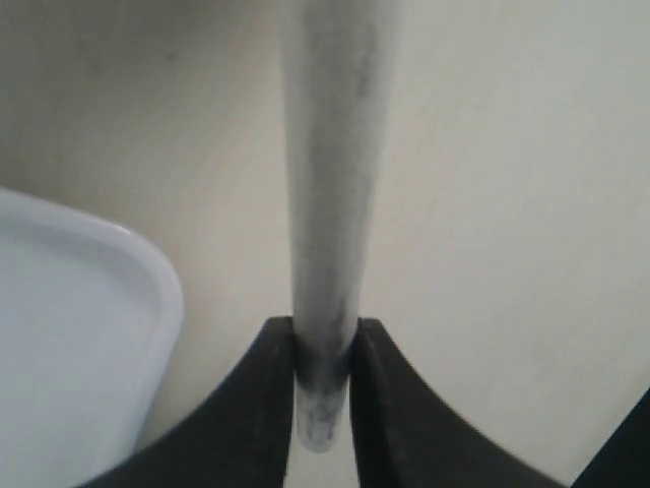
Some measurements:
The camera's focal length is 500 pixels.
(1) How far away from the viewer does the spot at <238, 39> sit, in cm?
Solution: Approximately 13.5 centimetres.
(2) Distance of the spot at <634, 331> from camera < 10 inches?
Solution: yes
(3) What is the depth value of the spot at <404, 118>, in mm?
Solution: 153 millimetres, roughly.
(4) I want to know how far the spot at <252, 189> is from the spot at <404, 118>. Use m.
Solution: 0.052 metres or so.
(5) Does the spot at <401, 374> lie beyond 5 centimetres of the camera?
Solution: yes
